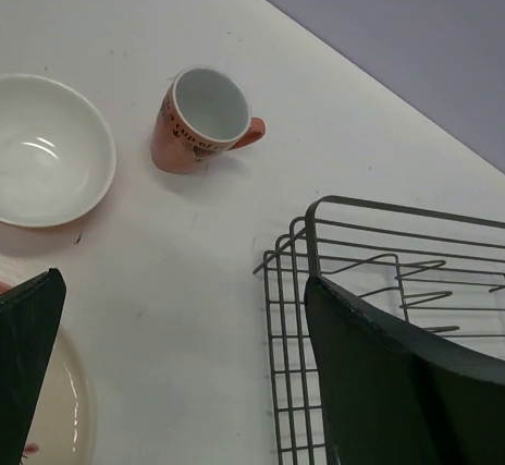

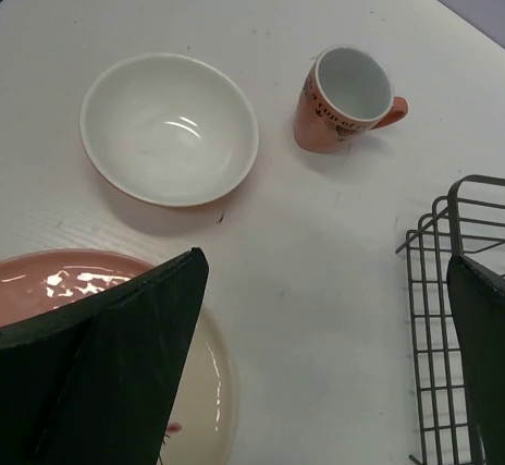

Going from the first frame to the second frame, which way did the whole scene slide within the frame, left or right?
right
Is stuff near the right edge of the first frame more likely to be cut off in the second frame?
yes
